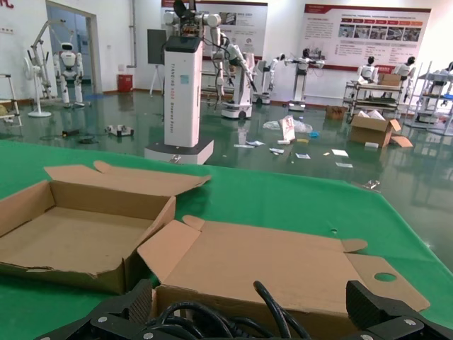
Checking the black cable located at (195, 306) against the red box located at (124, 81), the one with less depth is the black cable.
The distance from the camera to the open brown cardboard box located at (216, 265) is 14 inches.
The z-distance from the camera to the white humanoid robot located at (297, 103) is 268 inches.
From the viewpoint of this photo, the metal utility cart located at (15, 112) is 163 inches away.
